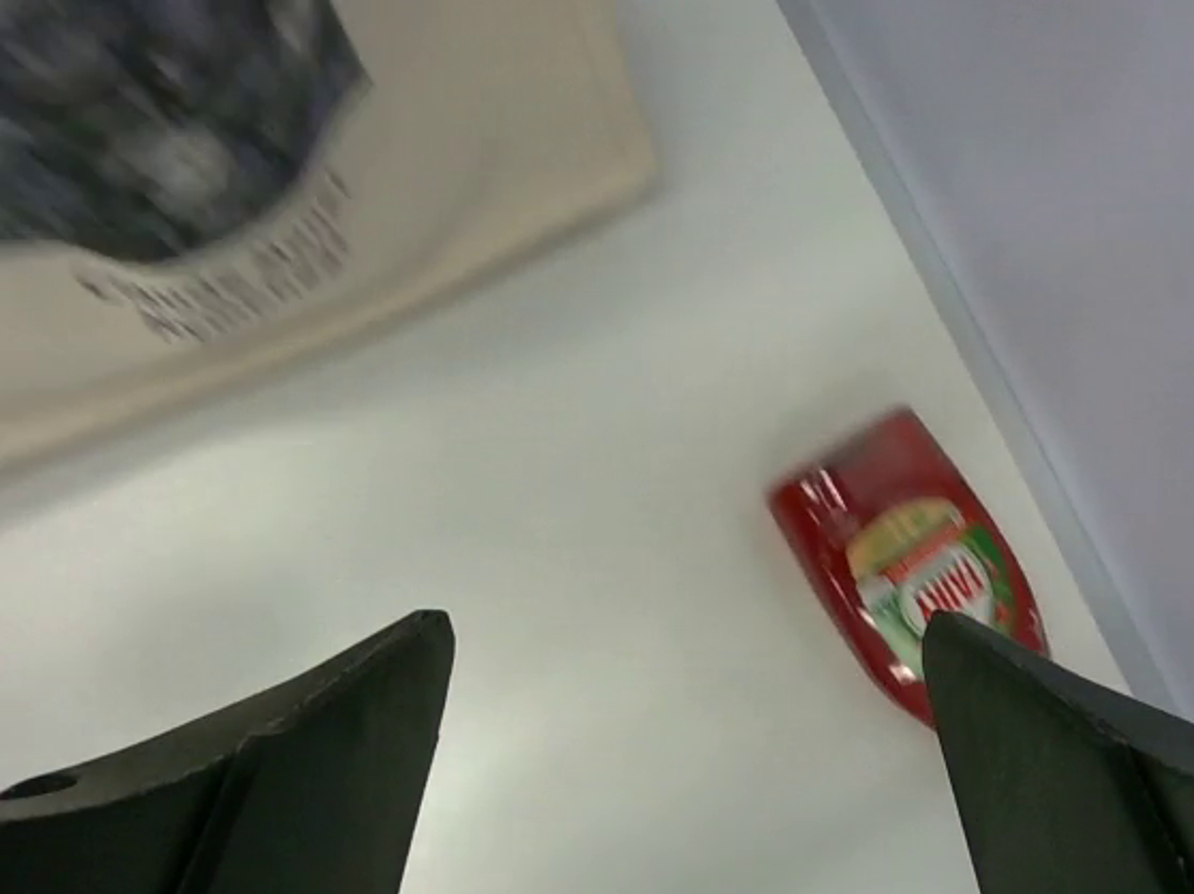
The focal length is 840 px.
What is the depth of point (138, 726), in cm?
34.1
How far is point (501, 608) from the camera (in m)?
0.38
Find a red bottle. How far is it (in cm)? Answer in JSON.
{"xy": [895, 544], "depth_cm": 37.4}
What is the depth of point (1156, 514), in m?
0.41
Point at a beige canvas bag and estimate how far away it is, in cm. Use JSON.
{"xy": [268, 176], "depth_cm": 26.6}
